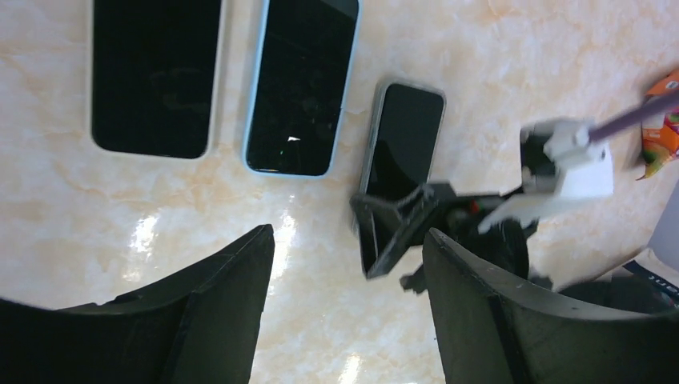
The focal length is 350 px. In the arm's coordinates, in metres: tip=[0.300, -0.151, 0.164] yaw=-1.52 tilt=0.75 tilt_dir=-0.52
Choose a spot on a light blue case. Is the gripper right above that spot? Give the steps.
Light blue case: pixel (255, 79)
Spot straight below the gripper: (265, 176)
Offset right in the image ≈ -0.003 m
Offset up in the image ≈ 0.072 m
Image right, in the arm's axes = (cos(yaw), sin(yaw)) = (cos(-1.52), sin(-1.52)) = (0.051, -0.999)
Image up, in the arm's axes = (-sin(yaw), cos(yaw)) = (0.999, 0.051)
Move = offset right · image right + offset up · image up = -0.003 · (0.051, -0.999) + 0.072 · (0.999, 0.051) = (0.072, 0.007) m
Goal = tip + move = (0.300, -0.151) + (0.072, 0.007) = (0.372, -0.144) m
Length of the move = √(0.072² + 0.007²) = 0.072 m
Lined up (within 0.02 m)? 0.072 ≥ 0.02, so no
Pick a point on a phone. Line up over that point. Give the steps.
Phone: pixel (310, 34)
Spot straight below the gripper: (265, 176)
Offset right in the image ≈ 0.038 m
Offset up in the image ≈ 0.105 m
Image right, in the arm's axes = (cos(yaw), sin(yaw)) = (cos(-1.52), sin(-1.52)) = (0.051, -0.999)
Image up, in the arm's axes = (-sin(yaw), cos(yaw)) = (0.999, 0.051)
Move = offset right · image right + offset up · image up = 0.038 · (0.051, -0.999) + 0.105 · (0.999, 0.051) = (0.107, -0.033) m
Goal = tip + move = (0.300, -0.151) + (0.107, -0.033) = (0.407, -0.184) m
Length of the move = √(0.107² + (-0.033)²) = 0.112 m
Lined up before the move (within 0.02 m)? 0.112 ≥ 0.02, so no
